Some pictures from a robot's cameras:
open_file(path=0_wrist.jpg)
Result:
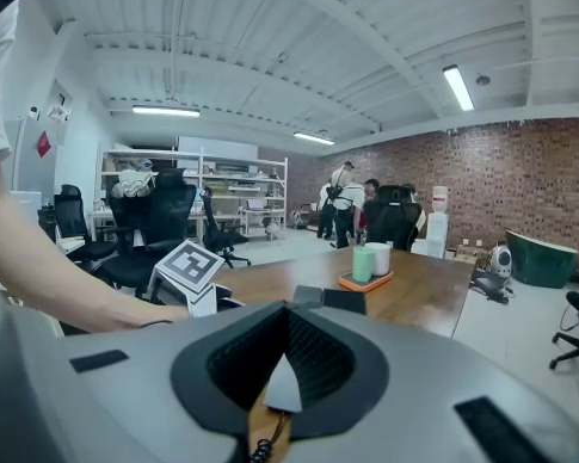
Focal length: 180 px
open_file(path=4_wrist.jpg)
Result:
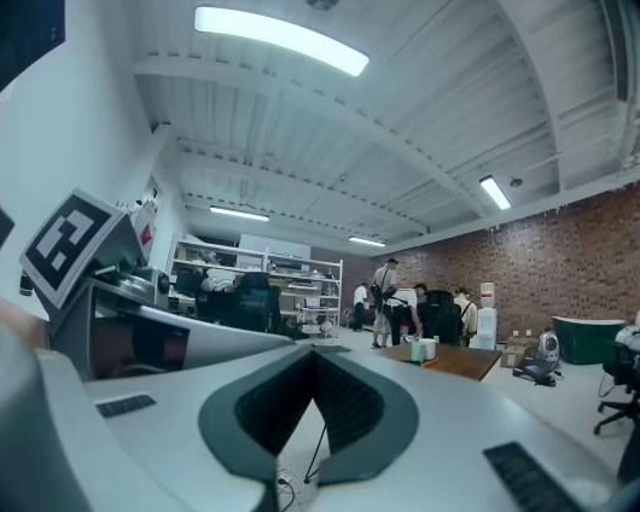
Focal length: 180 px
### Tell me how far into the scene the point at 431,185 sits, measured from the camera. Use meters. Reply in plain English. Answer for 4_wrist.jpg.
It's about 2.88 m away.

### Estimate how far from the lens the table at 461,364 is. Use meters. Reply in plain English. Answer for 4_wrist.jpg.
Roughly 0.77 m from the viewpoint.

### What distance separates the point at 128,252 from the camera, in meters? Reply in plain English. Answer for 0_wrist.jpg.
About 1.36 m from the camera.

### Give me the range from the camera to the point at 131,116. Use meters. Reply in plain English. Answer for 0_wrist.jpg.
Depth: 2.74 m.

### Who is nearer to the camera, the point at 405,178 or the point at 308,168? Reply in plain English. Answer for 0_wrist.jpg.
The point at 405,178, I think.

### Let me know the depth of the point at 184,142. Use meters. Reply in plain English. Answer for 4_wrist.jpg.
That's 2.07 m.

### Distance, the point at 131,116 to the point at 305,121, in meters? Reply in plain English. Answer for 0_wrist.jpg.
4.13 m

